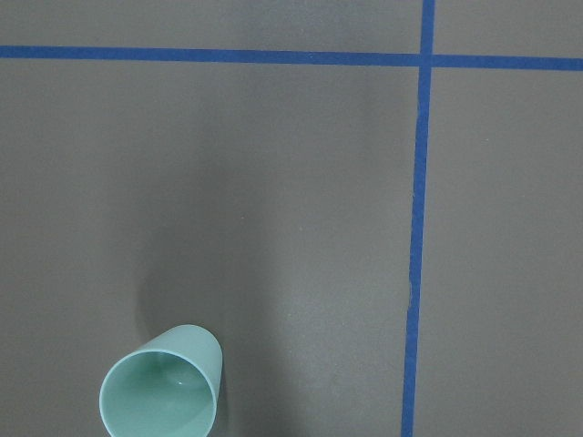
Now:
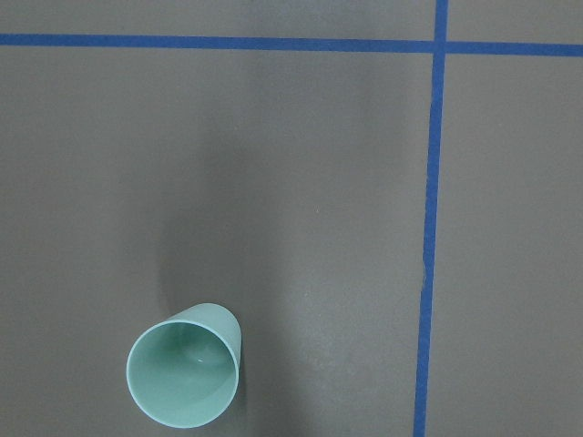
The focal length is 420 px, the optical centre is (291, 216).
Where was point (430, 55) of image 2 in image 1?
[416, 68]
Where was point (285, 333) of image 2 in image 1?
[268, 354]
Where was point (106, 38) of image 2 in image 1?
[80, 50]
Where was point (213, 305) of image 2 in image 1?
[194, 327]
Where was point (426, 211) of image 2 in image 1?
[412, 228]
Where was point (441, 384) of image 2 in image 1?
[428, 405]
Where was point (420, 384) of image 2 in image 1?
[407, 405]
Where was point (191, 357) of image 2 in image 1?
[171, 379]
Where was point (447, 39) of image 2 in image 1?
[433, 53]
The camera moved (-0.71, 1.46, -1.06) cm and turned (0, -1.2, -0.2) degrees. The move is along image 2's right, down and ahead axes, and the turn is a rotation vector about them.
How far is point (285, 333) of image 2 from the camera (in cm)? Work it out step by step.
In image 1: (268, 354)
Lens distortion: small
Corrected for the turn = (268, 354) rotated by (0, 1.2, 0.2) degrees = (276, 354)
Disparity in y = 354 - 333 = 21 px
Pixels from centre = 354 - 216 = 138 px
Depth = (focal length * move down - pixels from centre * move ahead) / disparity = (420 * 1.46 - 138 * (-1.06)) / 21 = (613.2 - (-146.28)) / 21 = 759.48 / 21 = 36.2 cm
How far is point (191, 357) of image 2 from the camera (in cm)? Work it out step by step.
In image 1: (171, 379)
Lens distortion: small
Corrected for the turn = (171, 379) rotated by (0, 1.2, 0.2) degrees = (180, 378)
Disparity in y = 378 - 357 = 21 px
Pixels from centre = 378 - 216 = 162 px
Depth = (focal length * move down - pixels from centre * move ahead) / disparity = (420 * 1.46 - 162 * (-1.06)) / 21 = (613.2 - (-171.72)) / 21 = 784.92 / 21 = 37.4 cm
